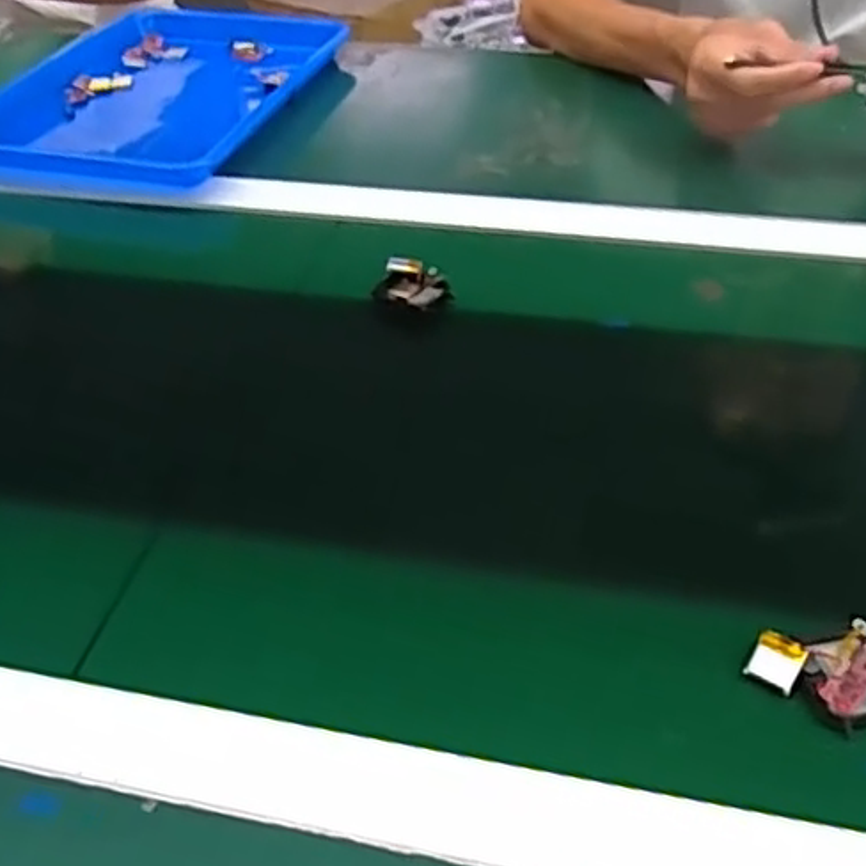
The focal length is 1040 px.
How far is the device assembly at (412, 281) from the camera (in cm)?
67.0
